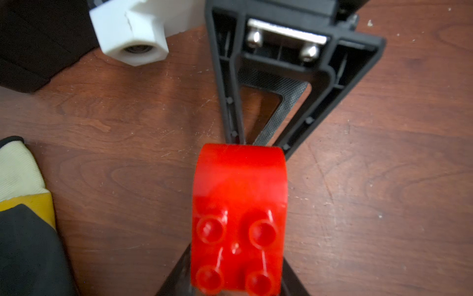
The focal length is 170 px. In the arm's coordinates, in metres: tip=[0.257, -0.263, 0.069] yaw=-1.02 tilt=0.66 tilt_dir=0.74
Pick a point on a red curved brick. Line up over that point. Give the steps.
Red curved brick: at (238, 205)
Going straight down, the gripper lands at: (233, 246)
Gap right in the picture ≈ 0.007 m
Gap up in the picture ≈ 0.025 m
Picture right, in the arm's axes = (cos(yaw), sin(yaw)) = (cos(-1.02), sin(-1.02)) = (0.523, -0.852)
Picture up, in the arm's axes = (-sin(yaw), cos(yaw)) = (0.852, 0.523)
Move = gap right * picture right + gap up * picture up = 0.007 * (0.523, -0.852) + 0.025 * (0.852, 0.523) = (0.025, 0.007) m
New position = tip + move = (0.257, -0.263) + (0.025, 0.007) = (0.282, -0.256) m
Length of the move = sqrt(0.025^2 + 0.007^2) = 0.026 m
Lined up before moving (within 0.02 m)? 0.026 >= 0.02, so no
